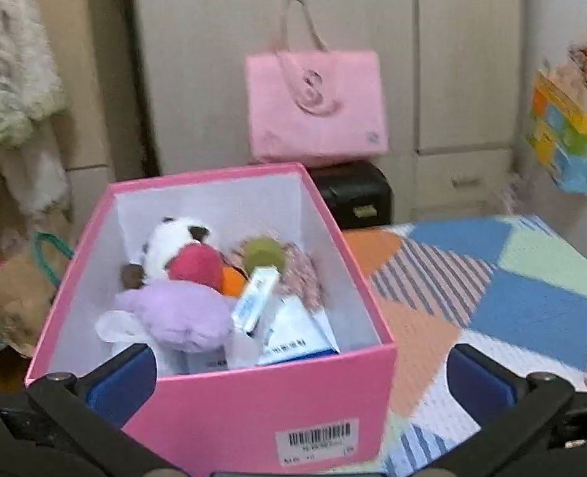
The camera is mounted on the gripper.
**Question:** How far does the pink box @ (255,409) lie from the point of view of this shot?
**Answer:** It's about 23.6 cm away.

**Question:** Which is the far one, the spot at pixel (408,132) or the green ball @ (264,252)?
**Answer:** the spot at pixel (408,132)

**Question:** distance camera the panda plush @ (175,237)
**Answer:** That's 43.6 cm.

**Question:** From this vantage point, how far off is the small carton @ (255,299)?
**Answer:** Depth: 36.2 cm.

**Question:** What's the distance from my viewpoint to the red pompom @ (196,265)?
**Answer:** I'd estimate 38.3 cm.

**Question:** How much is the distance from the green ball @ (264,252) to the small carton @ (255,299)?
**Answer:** Roughly 7.8 cm in a straight line.

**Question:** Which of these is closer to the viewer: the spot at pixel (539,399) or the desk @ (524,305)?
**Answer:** The spot at pixel (539,399) is the nearer one.

